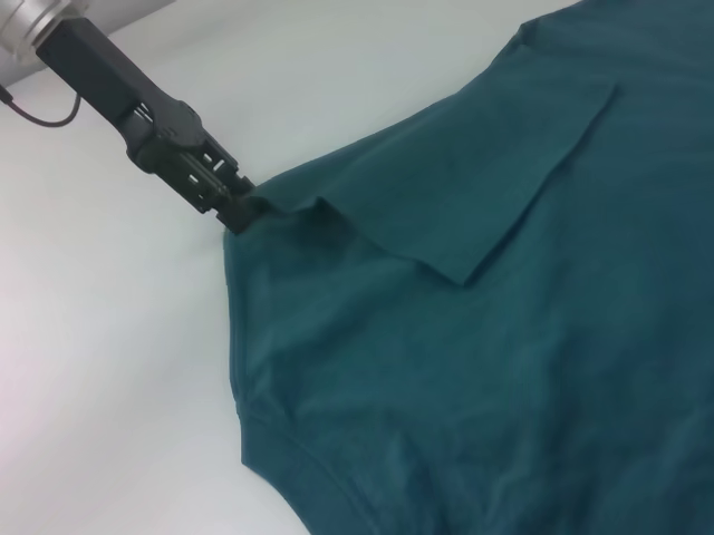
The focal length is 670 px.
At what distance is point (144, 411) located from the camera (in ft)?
1.249

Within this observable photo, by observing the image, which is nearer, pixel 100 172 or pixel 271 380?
pixel 271 380

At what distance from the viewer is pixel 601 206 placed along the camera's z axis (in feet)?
1.279

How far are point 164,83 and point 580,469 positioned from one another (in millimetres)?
499

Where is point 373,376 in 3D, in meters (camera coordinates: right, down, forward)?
(0.005, 0.056, 0.353)

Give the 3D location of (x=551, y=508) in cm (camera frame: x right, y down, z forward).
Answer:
(7.9, 10.0, 28.5)

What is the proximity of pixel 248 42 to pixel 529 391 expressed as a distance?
44.5 centimetres

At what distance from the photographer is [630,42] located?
481 mm

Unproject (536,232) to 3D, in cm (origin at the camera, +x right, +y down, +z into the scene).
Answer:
(9.9, -2.2, 38.9)

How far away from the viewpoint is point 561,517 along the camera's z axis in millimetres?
281

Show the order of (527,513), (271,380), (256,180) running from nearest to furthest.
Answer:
(527,513)
(271,380)
(256,180)

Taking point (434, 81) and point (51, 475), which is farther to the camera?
point (434, 81)

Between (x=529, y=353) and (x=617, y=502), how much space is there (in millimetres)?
81

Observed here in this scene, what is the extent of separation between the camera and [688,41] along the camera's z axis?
1.526ft

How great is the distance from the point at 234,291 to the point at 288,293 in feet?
0.119

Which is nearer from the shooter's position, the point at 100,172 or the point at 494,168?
the point at 494,168

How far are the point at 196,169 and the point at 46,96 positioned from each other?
34.9 centimetres

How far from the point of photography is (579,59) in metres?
0.483

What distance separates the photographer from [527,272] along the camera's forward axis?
1.219 feet

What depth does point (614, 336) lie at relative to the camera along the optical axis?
0.332 meters

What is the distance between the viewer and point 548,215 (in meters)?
0.395

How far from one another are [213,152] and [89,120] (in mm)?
249

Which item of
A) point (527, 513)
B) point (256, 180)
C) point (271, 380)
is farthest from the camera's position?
point (256, 180)
